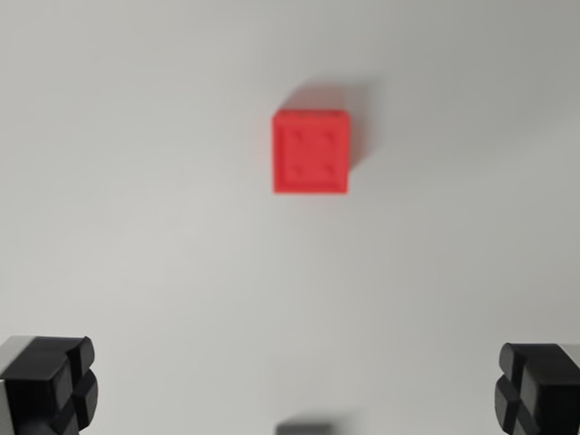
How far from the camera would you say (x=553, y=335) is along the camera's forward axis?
439mm

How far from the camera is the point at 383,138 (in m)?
0.399

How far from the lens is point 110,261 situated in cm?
44.1

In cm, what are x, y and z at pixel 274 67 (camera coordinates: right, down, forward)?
(-1.1, -11.4, 38.8)

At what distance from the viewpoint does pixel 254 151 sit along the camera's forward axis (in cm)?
40.7

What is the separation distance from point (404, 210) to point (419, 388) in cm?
17.0

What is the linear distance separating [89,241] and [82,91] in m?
0.123

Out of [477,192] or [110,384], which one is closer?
[477,192]

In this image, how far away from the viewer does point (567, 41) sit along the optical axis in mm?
371

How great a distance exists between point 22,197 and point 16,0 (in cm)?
15.1

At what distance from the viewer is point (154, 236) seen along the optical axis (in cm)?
43.2

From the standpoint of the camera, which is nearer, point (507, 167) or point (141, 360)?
point (507, 167)

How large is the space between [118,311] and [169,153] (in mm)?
151

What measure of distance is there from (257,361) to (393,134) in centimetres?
23.4

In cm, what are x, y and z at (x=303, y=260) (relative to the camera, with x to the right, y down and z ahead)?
(1.1, 3.7, 43.2)

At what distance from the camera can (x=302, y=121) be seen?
13.83 inches

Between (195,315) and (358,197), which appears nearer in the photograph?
(358,197)

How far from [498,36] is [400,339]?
0.848 ft

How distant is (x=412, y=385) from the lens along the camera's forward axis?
461 mm

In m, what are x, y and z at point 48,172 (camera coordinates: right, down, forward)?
(-0.194, -0.036, 0.420)

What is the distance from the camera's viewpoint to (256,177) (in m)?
0.413
